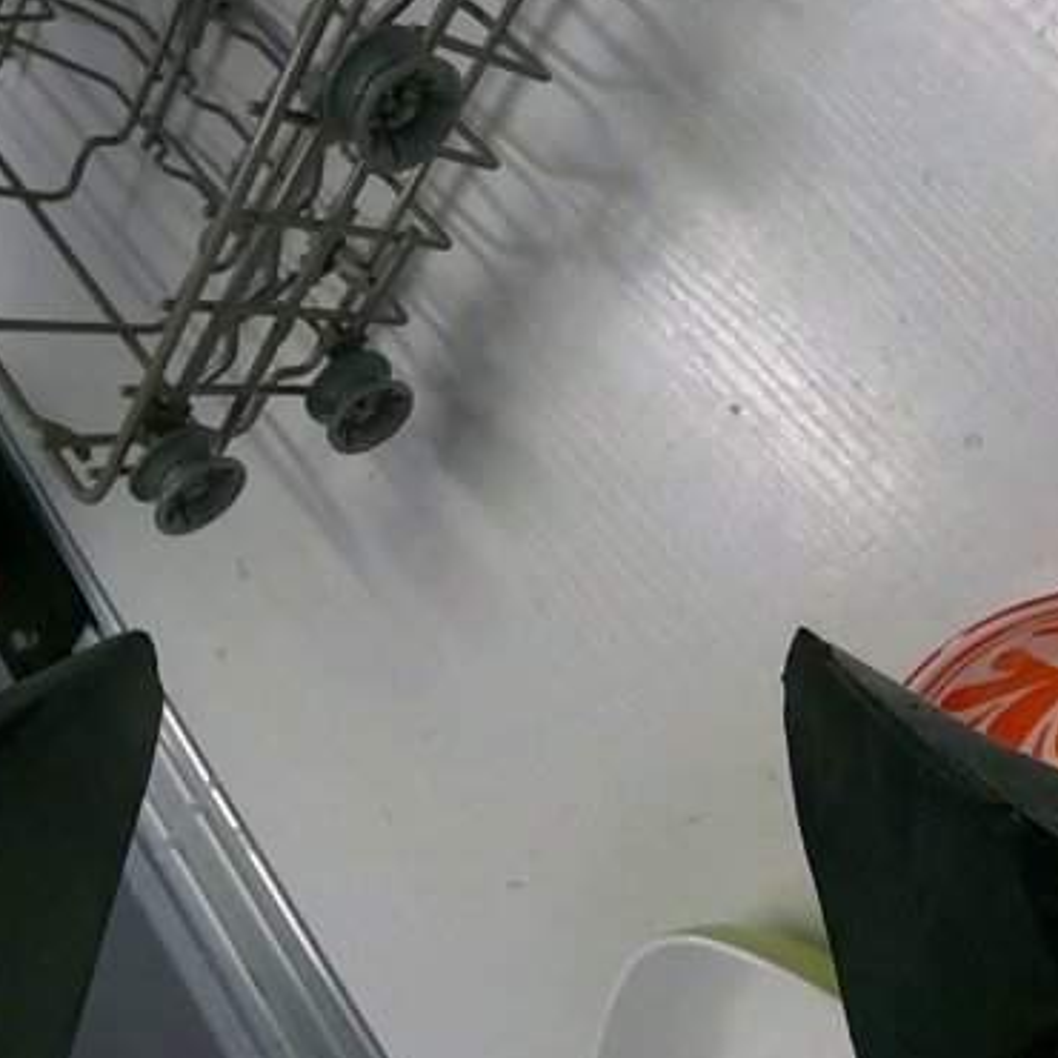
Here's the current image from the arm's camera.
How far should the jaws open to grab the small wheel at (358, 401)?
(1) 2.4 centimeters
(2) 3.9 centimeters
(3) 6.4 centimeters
(1) 2.4 centimeters
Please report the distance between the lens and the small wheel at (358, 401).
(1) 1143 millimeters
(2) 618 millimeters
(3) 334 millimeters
(3) 334 millimeters
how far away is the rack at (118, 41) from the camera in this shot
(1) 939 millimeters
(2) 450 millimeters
(2) 450 millimeters
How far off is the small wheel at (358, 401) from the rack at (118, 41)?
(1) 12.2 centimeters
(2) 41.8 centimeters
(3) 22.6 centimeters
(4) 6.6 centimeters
(3) 22.6 centimeters
